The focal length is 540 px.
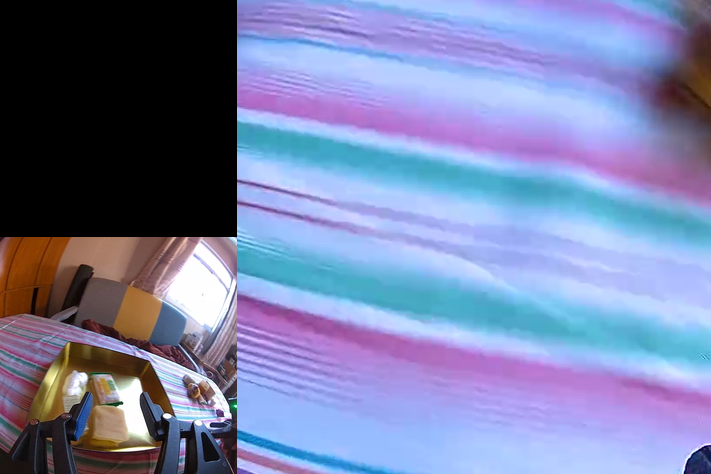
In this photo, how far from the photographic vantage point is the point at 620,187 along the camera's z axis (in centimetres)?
17.8

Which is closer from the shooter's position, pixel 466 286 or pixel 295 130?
pixel 466 286

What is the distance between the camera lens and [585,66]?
8.13 inches

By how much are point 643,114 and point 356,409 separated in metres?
0.147

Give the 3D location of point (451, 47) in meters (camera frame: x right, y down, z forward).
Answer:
(-0.009, -0.075, 0.204)

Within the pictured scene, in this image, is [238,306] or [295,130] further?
[295,130]

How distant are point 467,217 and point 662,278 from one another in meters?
0.064

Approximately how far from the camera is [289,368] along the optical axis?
137 millimetres

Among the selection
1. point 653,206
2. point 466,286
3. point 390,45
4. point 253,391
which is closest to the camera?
point 253,391

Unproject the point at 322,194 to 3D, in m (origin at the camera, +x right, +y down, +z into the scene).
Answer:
(-0.047, -0.014, 0.165)

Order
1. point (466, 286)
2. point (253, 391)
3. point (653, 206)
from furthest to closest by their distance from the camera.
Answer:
point (653, 206) > point (466, 286) > point (253, 391)

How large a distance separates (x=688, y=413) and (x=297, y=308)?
116 millimetres

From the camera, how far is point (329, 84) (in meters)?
0.189

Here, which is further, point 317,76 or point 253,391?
point 317,76

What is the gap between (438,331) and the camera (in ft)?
0.481

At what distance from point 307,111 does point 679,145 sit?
13.6cm

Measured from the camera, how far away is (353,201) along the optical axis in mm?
165

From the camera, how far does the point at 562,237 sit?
0.166 metres

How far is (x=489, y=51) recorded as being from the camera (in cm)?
20.4

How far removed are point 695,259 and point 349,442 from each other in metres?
0.121

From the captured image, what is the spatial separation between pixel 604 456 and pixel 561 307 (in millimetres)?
45

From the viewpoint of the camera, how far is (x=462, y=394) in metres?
0.139

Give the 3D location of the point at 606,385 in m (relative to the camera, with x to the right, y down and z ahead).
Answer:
(0.037, 0.041, 0.144)
